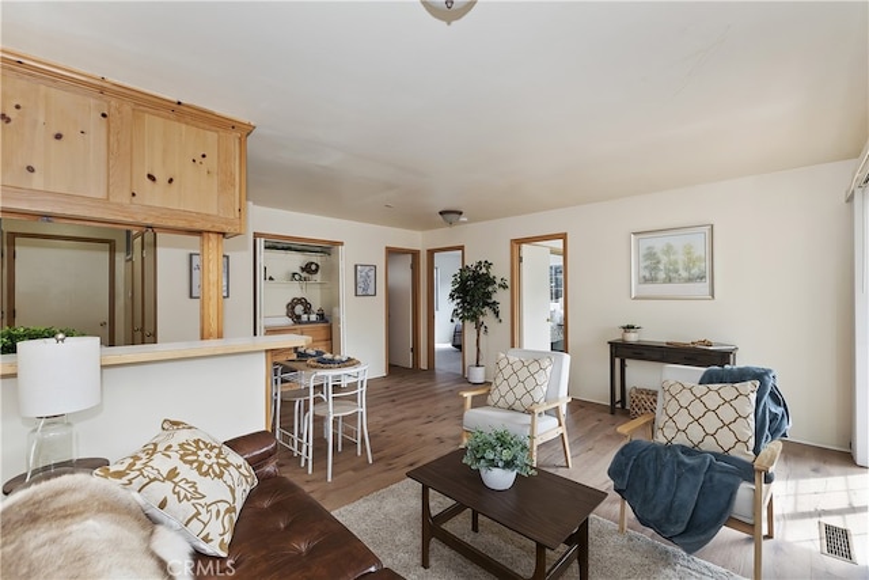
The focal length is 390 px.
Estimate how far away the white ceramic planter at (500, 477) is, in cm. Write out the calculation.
Edge pixels: (479, 472), (516, 476)
Physical size: about 17.5 cm
Size in pixels = sqrt((516 - 479)^2 + (476 - 472)^2) = 37 px
Depth = focal length * physical size / size in pixels = 390 * 17.5 / 37 = 184.5 cm
